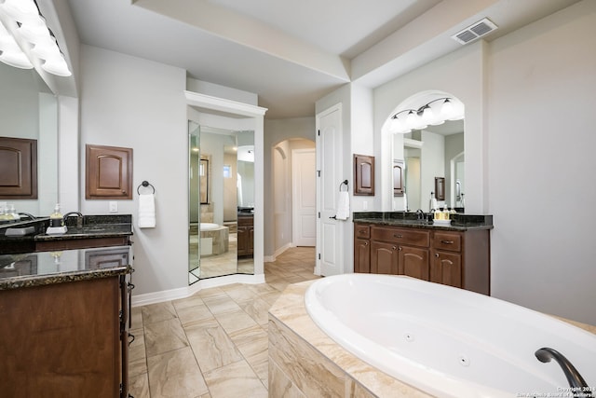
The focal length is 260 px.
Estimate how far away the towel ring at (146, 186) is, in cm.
281.2
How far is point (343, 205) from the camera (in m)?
3.510
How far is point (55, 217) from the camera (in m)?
2.030
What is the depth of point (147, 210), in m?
2.750
